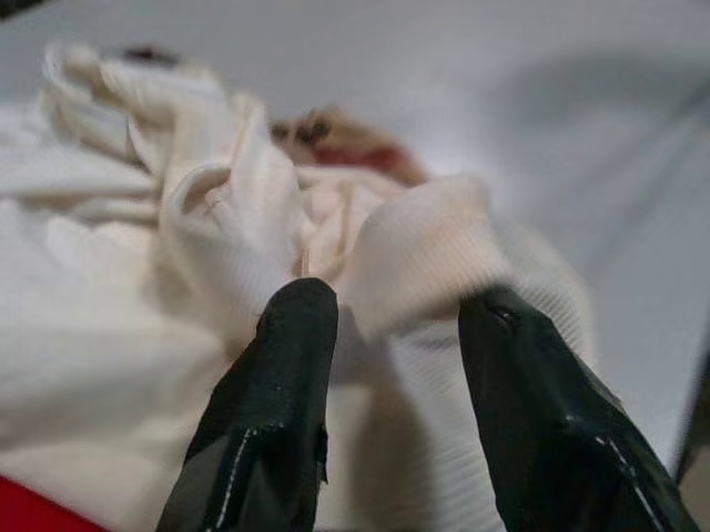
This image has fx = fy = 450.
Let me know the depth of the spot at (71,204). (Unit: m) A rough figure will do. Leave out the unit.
0.17
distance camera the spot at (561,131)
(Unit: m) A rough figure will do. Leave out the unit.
0.27
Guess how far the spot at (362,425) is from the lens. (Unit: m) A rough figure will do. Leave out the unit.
0.11
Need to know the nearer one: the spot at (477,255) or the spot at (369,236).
spot at (477,255)
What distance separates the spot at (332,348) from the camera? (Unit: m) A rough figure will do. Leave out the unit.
0.08
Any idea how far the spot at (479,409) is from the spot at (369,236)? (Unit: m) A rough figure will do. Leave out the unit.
0.05
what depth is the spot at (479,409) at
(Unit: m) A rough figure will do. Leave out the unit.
0.08
